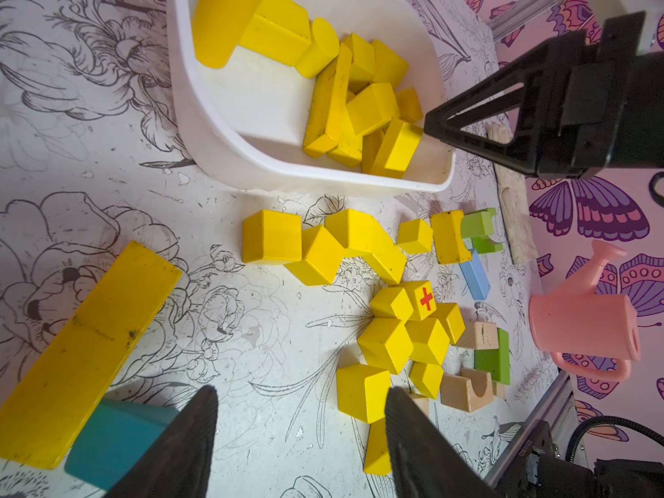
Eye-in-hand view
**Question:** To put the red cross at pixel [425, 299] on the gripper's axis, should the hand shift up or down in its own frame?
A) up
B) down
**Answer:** B

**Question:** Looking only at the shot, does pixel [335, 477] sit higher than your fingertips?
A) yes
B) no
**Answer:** B

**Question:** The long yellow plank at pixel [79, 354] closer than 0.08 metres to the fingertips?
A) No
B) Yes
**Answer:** A

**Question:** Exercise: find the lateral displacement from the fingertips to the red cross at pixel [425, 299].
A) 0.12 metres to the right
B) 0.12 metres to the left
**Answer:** A

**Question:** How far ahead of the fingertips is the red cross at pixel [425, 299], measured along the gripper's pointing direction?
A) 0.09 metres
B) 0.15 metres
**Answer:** B

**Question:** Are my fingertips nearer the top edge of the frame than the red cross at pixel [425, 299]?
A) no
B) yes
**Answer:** A

